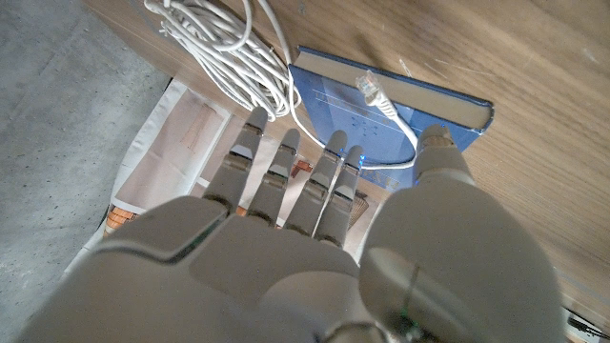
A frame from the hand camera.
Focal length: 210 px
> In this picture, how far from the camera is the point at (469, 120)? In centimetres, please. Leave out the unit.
14.7
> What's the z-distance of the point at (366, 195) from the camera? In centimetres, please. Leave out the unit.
62.5
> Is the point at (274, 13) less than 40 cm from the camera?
Yep.
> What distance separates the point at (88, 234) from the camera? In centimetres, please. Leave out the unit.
71.4
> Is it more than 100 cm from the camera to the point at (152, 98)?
Nope.
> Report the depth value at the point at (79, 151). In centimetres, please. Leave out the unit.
56.3
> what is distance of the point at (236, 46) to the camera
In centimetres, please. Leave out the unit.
19.2
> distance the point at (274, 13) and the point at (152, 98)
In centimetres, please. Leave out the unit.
70.2
